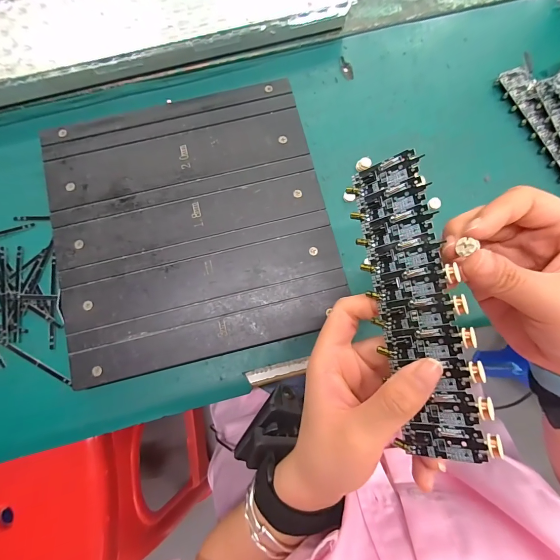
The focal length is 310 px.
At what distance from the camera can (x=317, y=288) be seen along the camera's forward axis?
0.827 ft

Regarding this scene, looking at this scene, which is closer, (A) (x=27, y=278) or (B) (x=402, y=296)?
(B) (x=402, y=296)

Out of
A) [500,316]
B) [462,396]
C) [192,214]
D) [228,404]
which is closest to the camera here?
[462,396]

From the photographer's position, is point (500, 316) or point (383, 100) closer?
point (500, 316)

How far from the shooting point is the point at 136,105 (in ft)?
0.944

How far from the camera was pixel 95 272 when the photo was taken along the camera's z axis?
25.3 centimetres

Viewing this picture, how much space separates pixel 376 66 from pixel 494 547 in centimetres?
38.7

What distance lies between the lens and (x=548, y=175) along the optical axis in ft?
0.925

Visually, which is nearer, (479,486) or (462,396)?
(462,396)

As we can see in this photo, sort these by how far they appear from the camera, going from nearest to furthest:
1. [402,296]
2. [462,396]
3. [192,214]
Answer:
[462,396] → [402,296] → [192,214]

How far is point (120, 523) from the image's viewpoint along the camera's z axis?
0.488 m

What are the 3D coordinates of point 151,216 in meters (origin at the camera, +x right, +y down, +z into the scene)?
(-0.108, -0.053, 0.260)

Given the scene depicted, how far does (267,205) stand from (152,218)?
97mm

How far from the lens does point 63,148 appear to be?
0.888 feet

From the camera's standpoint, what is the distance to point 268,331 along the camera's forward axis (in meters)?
0.244

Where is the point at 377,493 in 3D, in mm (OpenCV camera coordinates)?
(72, 157, 226)

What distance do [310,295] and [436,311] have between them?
0.362 feet

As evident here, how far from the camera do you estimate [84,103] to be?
0.959 ft

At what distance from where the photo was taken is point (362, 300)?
18.0 cm

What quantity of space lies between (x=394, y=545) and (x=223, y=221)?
254 millimetres

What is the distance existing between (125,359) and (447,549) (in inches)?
9.72

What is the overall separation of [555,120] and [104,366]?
442 mm

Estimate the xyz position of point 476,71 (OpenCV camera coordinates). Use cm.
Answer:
(19.2, -20.5, 30.2)
